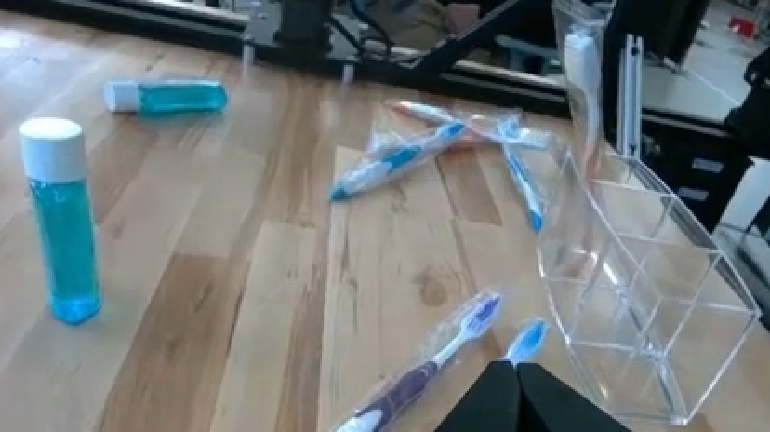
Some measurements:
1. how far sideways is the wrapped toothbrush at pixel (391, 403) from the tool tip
Left 0.044 meters.
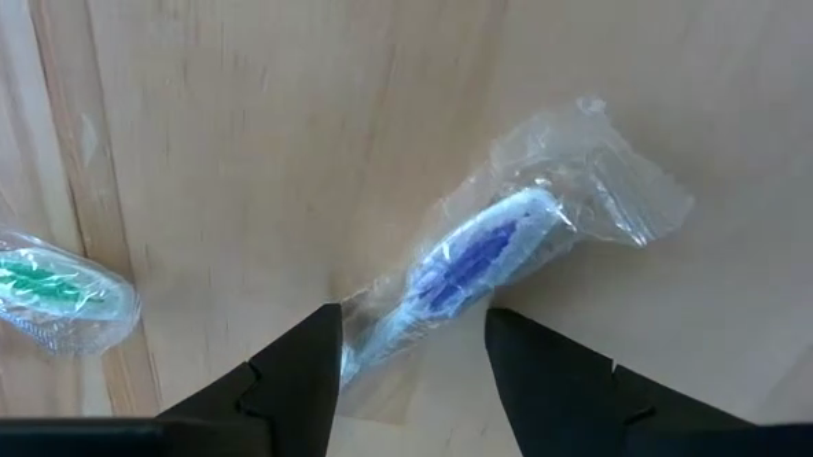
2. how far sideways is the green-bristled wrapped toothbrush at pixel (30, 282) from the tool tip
Left 0.093 meters.
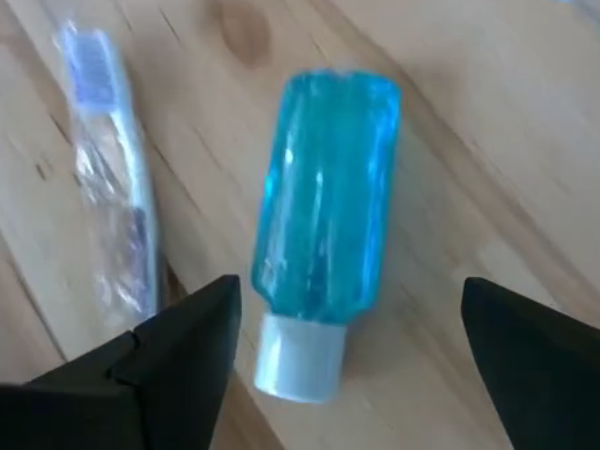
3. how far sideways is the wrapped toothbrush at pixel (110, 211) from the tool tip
Left 0.079 meters.
